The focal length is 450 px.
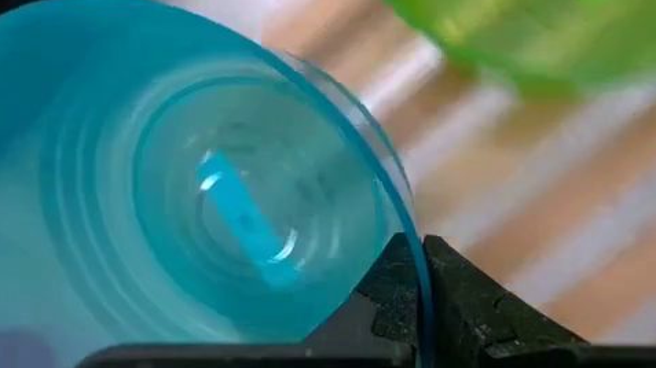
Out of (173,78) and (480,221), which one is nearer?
(173,78)

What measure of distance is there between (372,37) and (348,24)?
0.024m

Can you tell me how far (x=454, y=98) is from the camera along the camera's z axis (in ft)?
1.073

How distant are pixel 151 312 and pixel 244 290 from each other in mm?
32

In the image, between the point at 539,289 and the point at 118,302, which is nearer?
the point at 118,302

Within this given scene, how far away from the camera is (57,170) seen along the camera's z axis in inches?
5.91

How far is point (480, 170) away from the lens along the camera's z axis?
317mm

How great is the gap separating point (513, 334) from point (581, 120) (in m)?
0.291

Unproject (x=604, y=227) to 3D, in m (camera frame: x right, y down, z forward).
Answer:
(0.188, 0.030, 0.285)

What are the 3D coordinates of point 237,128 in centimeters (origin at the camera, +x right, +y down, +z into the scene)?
(-2.8, -1.7, 14.4)

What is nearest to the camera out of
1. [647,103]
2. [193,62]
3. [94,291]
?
[193,62]

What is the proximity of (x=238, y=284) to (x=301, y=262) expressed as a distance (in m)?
0.024

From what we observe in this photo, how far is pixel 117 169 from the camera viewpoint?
0.501 feet

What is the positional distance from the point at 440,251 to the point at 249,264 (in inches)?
3.20

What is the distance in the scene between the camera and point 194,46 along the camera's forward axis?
12.6 centimetres

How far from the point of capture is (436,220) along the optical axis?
1.063ft

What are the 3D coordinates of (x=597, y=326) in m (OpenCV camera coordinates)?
(0.180, 0.095, 0.280)

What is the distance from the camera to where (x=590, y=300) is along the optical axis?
28.3cm

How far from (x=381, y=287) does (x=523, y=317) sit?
23mm

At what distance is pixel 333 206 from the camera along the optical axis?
0.465 ft

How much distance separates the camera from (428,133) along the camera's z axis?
0.332 m

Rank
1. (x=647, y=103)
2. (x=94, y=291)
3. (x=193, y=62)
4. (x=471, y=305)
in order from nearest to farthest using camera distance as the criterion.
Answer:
(x=471, y=305) → (x=193, y=62) → (x=94, y=291) → (x=647, y=103)

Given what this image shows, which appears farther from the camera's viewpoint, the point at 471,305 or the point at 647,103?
the point at 647,103
